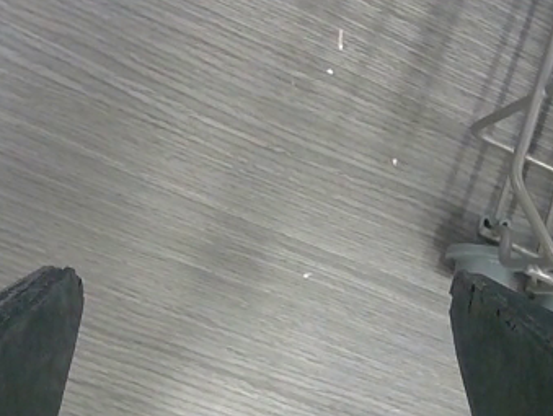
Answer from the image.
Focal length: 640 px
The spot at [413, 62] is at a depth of 12.9 inches.
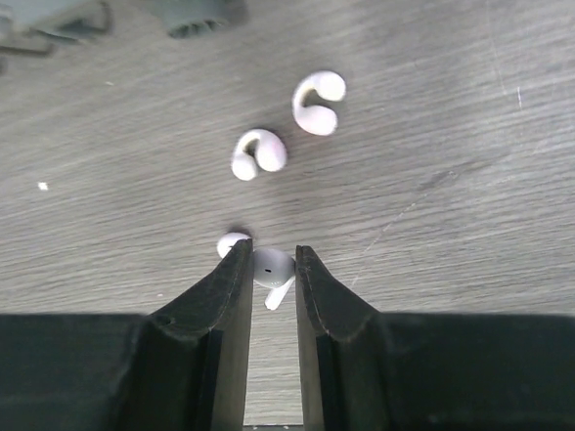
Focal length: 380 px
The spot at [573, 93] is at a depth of 6.1 inches.
